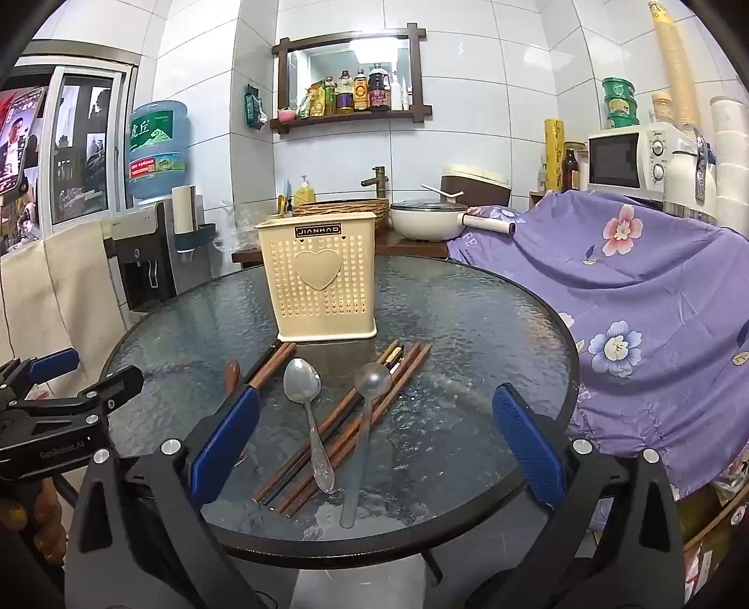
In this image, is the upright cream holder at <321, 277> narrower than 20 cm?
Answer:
Yes.
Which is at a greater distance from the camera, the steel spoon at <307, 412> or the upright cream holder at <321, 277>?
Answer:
upright cream holder
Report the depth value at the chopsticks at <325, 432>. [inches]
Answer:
8.6
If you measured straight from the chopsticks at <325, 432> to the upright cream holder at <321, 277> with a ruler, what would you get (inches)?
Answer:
7.4
